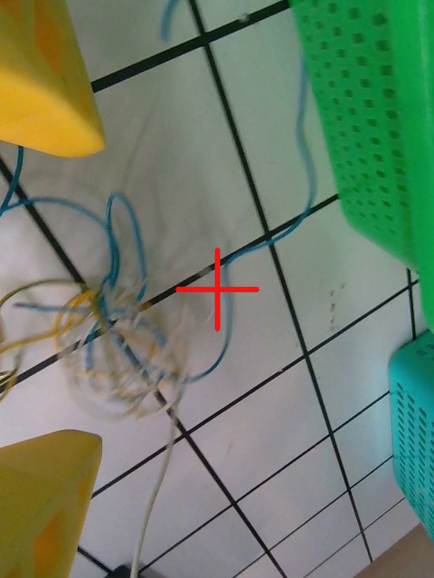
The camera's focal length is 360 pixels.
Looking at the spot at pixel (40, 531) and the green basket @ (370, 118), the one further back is the green basket @ (370, 118).
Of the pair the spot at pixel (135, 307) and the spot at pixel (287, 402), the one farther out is the spot at pixel (287, 402).
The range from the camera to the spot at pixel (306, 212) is 8.2 inches.
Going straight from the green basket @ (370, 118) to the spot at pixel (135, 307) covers 5.4 inches.
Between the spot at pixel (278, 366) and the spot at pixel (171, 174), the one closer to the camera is the spot at pixel (171, 174).
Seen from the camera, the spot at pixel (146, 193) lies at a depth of 6.6 inches.
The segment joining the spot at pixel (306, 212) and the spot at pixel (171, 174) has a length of 3.3 inches.
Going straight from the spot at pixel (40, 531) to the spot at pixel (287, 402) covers 8.9 inches.
